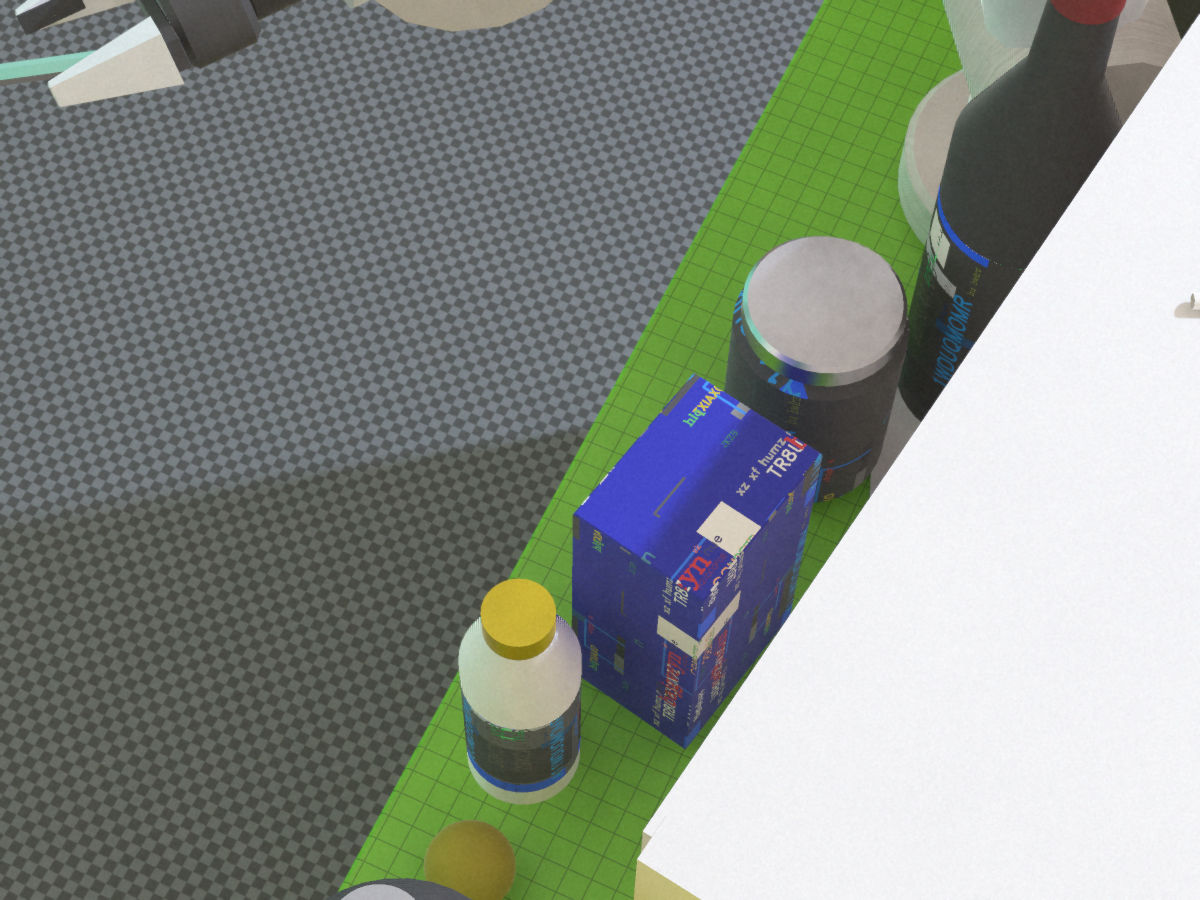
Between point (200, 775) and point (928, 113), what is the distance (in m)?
0.88

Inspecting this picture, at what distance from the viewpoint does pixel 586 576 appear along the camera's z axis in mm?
954

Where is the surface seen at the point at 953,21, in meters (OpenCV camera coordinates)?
(0.170, -0.206, 1.092)

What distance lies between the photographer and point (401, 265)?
2.00 meters

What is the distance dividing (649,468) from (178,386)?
3.558ft

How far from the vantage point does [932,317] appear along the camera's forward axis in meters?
1.05

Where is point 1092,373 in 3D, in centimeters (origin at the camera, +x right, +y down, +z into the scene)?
(17.0, -2.6, 78.3)

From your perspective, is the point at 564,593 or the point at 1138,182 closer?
the point at 1138,182

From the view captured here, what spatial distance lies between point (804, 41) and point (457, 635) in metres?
0.73

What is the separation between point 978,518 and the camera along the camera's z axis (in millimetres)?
754

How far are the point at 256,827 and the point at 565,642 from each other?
879mm

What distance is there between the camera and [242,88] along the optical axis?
2099 millimetres

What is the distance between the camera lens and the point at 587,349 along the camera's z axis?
1.96 m

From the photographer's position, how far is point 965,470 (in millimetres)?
763

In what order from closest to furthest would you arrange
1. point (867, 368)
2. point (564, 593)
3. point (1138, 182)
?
point (1138, 182) < point (867, 368) < point (564, 593)

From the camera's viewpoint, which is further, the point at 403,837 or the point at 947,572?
the point at 403,837

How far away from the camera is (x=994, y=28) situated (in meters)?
1.04

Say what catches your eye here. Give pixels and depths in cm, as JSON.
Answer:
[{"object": "box", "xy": [690, 557], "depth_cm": 90.6}, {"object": "jar", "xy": [822, 351], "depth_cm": 99.1}]
